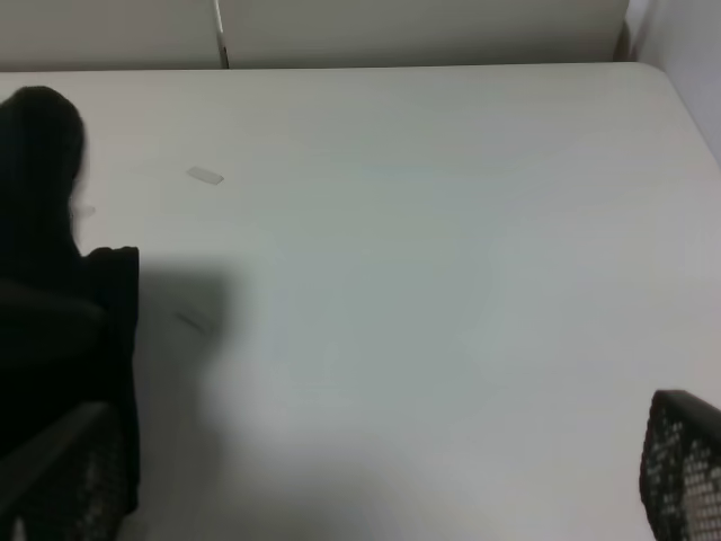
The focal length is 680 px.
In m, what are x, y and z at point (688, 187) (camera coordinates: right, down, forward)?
(0.266, -0.068, 0.565)

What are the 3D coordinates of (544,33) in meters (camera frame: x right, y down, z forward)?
(0.185, -0.242, 0.705)

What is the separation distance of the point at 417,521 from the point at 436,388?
8.6 centimetres

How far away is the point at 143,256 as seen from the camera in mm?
509

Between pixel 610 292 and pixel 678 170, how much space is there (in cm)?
16.1

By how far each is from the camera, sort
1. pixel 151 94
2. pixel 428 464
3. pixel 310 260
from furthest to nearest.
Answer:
pixel 151 94
pixel 310 260
pixel 428 464

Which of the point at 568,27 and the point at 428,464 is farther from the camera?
the point at 568,27

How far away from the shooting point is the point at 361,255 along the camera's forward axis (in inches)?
20.15

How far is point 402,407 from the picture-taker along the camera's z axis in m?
0.43

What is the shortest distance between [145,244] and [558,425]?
320 mm

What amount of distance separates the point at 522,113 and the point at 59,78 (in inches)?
17.52

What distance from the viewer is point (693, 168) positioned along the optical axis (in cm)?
58.1

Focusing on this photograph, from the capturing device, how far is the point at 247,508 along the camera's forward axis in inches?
15.06

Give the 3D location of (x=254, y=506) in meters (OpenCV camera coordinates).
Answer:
(-0.060, 0.131, 0.384)

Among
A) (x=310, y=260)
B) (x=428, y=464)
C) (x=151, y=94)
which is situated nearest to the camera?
(x=428, y=464)

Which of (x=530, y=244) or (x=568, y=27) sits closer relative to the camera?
(x=530, y=244)

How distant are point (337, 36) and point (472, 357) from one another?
0.40m

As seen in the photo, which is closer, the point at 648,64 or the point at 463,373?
the point at 463,373

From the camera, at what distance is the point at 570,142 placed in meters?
0.60

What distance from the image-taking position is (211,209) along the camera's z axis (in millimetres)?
545

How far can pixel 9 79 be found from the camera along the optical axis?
684mm

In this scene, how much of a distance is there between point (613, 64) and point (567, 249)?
0.898ft

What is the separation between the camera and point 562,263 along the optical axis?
0.51 meters
